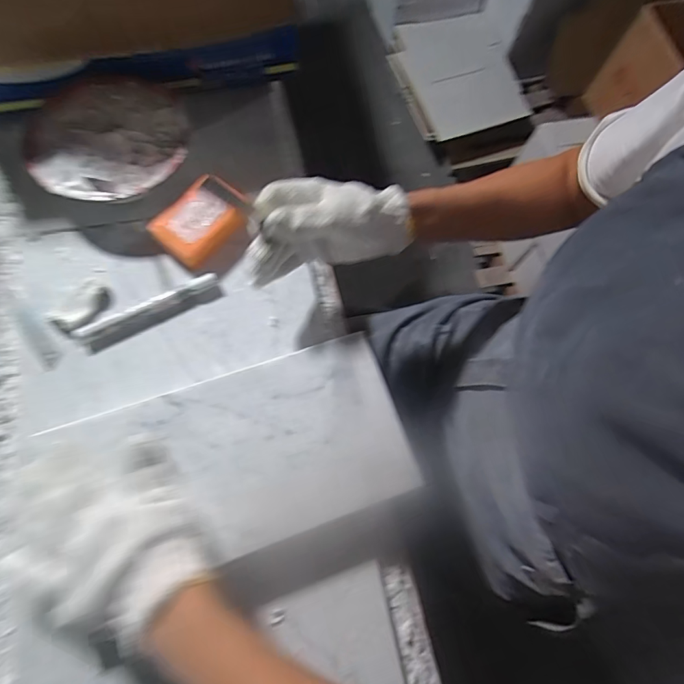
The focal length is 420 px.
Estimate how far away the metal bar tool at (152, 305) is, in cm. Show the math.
Opposite edges: (79, 342), (218, 283)
True size parallel to the image plane ≈ 15.6 cm
Size in the image = √((218 - 79)² + (342 - 283)²) = 151 px
Distance from the camera = focal length · true size / size in the image = 420 · 15.6 / 151 = 43.4 cm
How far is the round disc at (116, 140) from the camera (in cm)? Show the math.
Opposite edges: (24, 139), (189, 139)
True size parallel to the image plane ≈ 18.1 cm
Size in the image = 189 - 24 = 165 px
Distance from the camera = focal length · true size / size in the image = 420 · 18.1 / 165 = 46.1 cm
